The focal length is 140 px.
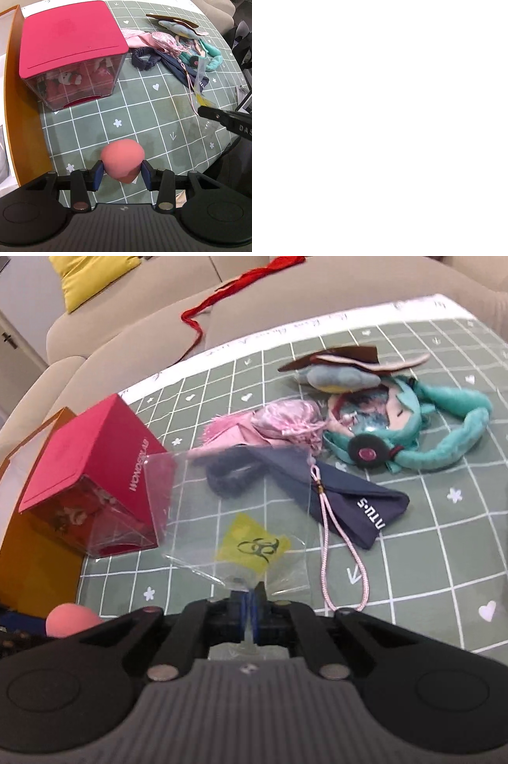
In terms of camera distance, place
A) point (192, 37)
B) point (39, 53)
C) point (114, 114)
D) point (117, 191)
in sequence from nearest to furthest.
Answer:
1. point (39, 53)
2. point (117, 191)
3. point (114, 114)
4. point (192, 37)

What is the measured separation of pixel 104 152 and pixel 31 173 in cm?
8.4

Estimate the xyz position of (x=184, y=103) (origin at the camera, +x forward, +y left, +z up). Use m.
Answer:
(0.279, -0.119, 0.047)

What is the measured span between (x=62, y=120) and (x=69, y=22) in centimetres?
15.3

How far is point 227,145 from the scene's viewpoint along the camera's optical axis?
28.6 centimetres

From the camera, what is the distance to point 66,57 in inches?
4.81

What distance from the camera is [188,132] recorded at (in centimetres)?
26.8

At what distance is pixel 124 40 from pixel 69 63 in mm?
65

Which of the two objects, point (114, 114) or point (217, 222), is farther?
point (114, 114)

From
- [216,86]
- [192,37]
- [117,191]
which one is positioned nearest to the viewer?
[117,191]

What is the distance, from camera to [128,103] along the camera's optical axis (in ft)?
0.83

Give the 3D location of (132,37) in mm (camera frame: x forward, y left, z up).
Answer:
(268, -16, 191)

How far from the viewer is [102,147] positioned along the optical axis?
22.8cm

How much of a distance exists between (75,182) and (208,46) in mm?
441

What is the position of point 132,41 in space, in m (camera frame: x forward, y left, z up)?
(0.264, -0.015, 0.177)

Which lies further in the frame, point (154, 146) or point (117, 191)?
point (154, 146)

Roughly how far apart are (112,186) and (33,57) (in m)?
0.21

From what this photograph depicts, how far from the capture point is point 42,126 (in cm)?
21.2

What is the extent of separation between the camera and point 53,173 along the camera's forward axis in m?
0.09

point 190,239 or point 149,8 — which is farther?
point 149,8

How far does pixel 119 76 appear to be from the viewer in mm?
259

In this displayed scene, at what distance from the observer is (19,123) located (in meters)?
0.12

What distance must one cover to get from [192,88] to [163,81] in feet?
0.24
